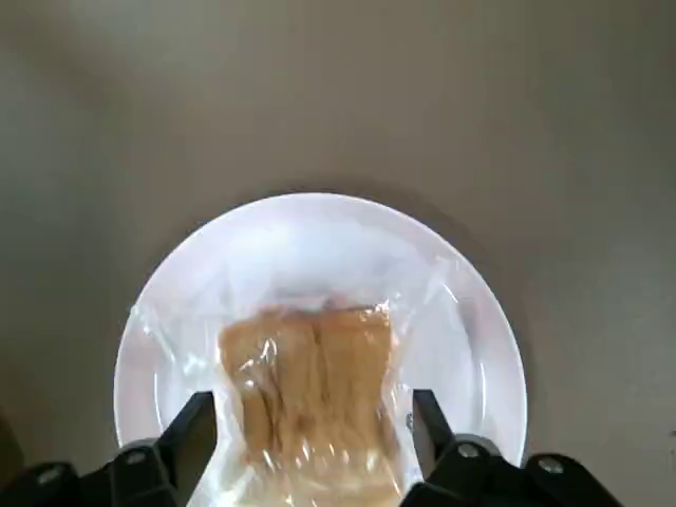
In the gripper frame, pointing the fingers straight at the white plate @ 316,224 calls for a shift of 0.2 cm to the left and 6.4 cm up.
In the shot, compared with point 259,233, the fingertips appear lower.
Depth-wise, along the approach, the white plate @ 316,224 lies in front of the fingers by 4.4 cm.
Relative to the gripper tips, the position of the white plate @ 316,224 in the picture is higher.
